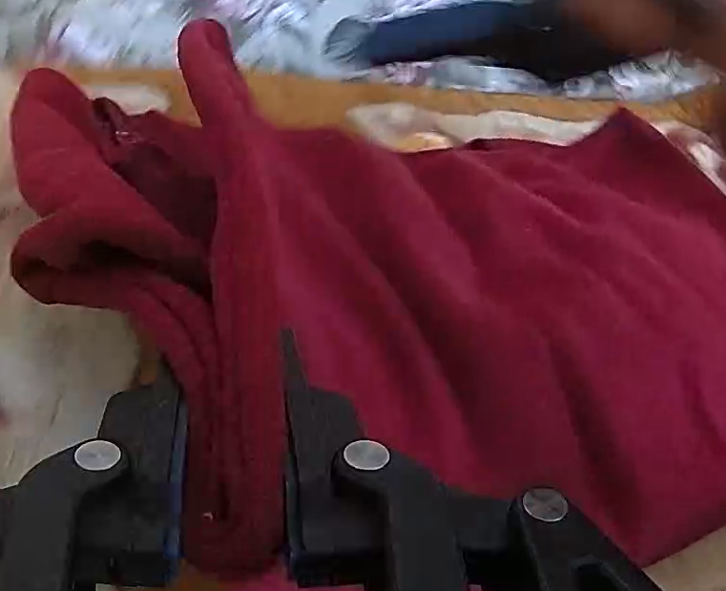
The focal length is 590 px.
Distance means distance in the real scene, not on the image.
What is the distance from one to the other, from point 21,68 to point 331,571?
0.438 metres

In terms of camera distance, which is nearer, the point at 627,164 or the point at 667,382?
the point at 667,382

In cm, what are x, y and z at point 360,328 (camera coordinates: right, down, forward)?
(-0.1, 1.1, 19.9)

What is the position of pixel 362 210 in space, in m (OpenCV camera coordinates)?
(0.000, -0.036, 0.248)

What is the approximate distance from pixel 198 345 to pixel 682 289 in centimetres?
22.0

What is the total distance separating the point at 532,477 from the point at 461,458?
0.085 ft

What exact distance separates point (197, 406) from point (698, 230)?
283mm

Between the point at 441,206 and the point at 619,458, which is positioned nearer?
the point at 619,458

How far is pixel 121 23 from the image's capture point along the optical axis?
396 millimetres

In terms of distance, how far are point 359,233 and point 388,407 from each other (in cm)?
8.3

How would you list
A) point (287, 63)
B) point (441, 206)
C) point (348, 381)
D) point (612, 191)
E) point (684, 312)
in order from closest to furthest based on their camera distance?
point (348, 381)
point (684, 312)
point (441, 206)
point (612, 191)
point (287, 63)

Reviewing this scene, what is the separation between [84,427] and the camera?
174 millimetres

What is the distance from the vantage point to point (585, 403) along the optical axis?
20.0cm

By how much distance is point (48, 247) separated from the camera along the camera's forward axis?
0.119 metres

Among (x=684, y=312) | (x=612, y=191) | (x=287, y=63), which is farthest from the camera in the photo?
(x=287, y=63)

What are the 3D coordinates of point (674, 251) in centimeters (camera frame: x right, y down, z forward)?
(15.5, -1.5, 26.1)

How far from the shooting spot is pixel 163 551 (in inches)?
2.64

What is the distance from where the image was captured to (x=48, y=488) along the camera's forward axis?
0.221 ft

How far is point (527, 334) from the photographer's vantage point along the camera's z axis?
0.715 feet

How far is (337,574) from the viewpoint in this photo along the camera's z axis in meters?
0.074

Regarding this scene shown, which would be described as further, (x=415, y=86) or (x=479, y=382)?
(x=415, y=86)

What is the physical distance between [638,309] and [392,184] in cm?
12.2

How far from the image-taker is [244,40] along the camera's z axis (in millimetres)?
429
